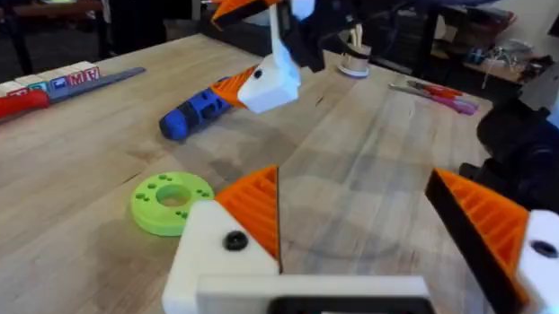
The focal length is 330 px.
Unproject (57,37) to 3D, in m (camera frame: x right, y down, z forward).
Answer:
(-2.014, -1.086, 2.955)

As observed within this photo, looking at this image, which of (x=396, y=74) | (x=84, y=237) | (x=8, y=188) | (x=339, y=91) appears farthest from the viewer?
(x=396, y=74)

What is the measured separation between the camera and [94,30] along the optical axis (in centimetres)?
317.5

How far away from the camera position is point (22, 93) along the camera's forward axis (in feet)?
1.552

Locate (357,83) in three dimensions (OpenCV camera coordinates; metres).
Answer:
(0.186, -0.175, 0.785)

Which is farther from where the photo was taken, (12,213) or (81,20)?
(81,20)

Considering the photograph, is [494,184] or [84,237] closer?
[84,237]

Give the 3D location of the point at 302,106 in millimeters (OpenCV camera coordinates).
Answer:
(45, -99, 642)

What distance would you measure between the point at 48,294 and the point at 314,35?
13.22 inches

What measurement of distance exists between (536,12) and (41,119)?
2220 mm

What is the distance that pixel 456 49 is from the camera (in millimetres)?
1705

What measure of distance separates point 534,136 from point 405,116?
0.339 m

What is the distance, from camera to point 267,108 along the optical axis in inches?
13.24

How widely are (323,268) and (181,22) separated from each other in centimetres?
248.3

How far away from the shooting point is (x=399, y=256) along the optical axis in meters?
0.370

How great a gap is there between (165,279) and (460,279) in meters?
0.308

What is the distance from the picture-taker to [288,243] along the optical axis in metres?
0.358

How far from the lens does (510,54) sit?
1.716m

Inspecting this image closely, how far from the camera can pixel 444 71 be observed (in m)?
1.736

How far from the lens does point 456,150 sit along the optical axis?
596 millimetres

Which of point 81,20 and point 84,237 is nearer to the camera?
point 84,237

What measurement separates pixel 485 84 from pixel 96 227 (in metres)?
1.859

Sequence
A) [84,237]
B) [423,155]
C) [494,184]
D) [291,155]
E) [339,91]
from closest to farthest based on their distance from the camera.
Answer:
[84,237]
[494,184]
[291,155]
[423,155]
[339,91]
